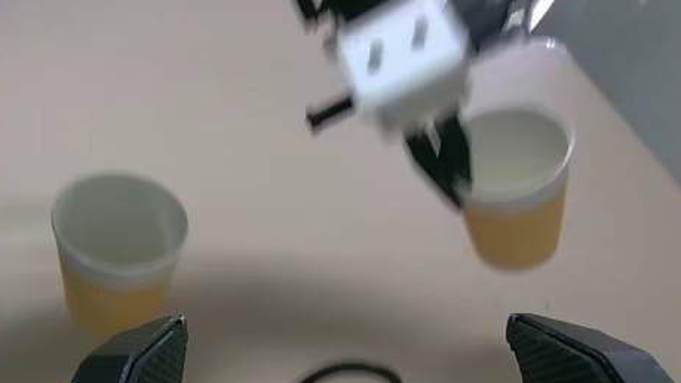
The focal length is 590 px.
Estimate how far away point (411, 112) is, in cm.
24.1
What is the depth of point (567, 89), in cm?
80.2
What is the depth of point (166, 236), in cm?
34.3
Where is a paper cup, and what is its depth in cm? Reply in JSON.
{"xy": [120, 224], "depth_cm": 34.9}
